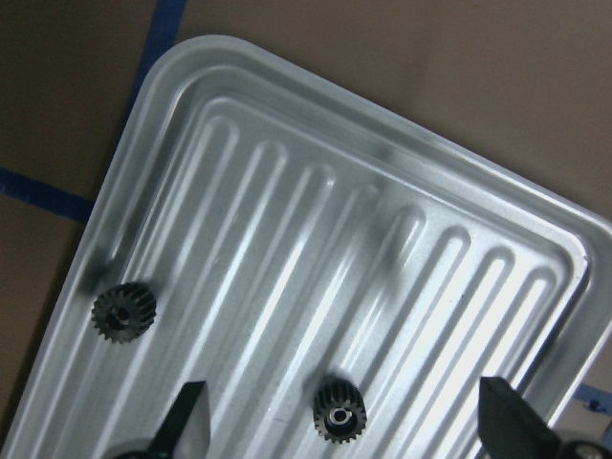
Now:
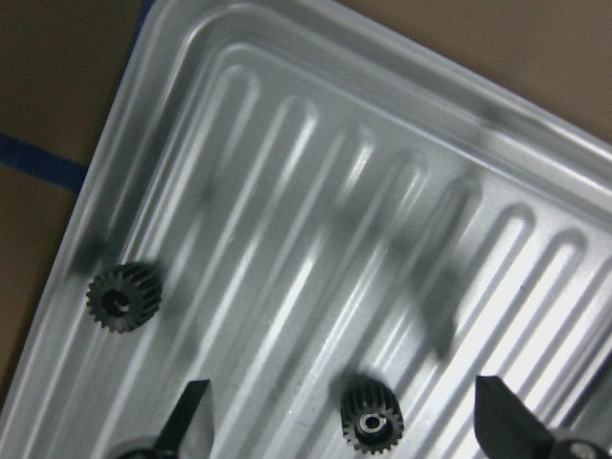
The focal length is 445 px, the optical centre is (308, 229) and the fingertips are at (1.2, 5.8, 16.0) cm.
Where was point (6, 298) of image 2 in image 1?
[18, 317]
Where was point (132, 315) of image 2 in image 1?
[131, 327]
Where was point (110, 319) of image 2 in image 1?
[112, 332]
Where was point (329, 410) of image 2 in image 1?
[303, 407]
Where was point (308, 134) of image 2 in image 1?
[280, 171]
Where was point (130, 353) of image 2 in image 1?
[128, 361]
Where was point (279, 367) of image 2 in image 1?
[259, 370]
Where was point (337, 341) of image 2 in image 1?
[308, 346]
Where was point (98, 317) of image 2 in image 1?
[102, 331]
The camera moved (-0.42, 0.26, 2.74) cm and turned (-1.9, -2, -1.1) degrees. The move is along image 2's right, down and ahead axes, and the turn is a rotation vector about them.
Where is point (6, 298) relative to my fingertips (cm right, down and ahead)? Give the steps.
In image 1: (18, 317)
Lens distortion: small
Corrected for the turn = (18, 317) rotated by (1.9, 2, 1.1) degrees = (40, 295)
Shift in x = 40 - 6 = 34 px
Pixels from centre = 40 - 308 = -268 px
Depth = (focal length * move right - pixels from centre * move ahead) / shift = (445 * (-0.42) - (-268) * 2.74) / 34 = (-186.9 - (-734.32)) / 34 = 547.42 / 34 = 16.1 cm
Right of the camera = (x - centre x) * depth / focal length = (6 - 308) * 16.1 / 445 = -10.9 cm
Down from the camera = (y - centre y) * depth / focal length = (298 - 229) * 16.1 / 445 = 2.5 cm
Offset = (right, down, depth) - fingertips = (-10.9, 2.5, 16.1) - (1.2, 5.8, 16.0) = (-12.1, -3.3, 0.1) cm
Between the fingers? no
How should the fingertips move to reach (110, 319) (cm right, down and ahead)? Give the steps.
In image 1: (112, 332)
Lens distortion: small
Corrected for the turn = (112, 332) rotated by (1.9, 2, 1.1) degrees = (130, 312)
Shift in x = 130 - 110 = 20 px
Pixels from centre = 130 - 308 = -178 px
Depth = (focal length * move right - pixels from centre * move ahead) / shift = (445 * (-0.42) - (-178) * 2.74) / 20 = (-186.9 - (-487.72)) / 20 = 300.82 / 20 = 15.0 cm
Right of the camera = (x - centre x) * depth / focal length = (110 - 308) * 15.0 / 445 = -6.7 cm
Down from the camera = (y - centre y) * depth / focal length = (319 - 229) * 15.0 / 445 = 3.0 cm
Offset = (right, down, depth) - fingertips = (-6.7, 3.0, 15.0) - (1.2, 5.8, 16.0) = (-7.9, -2.8, -1.0) cm
Between the fingers? no
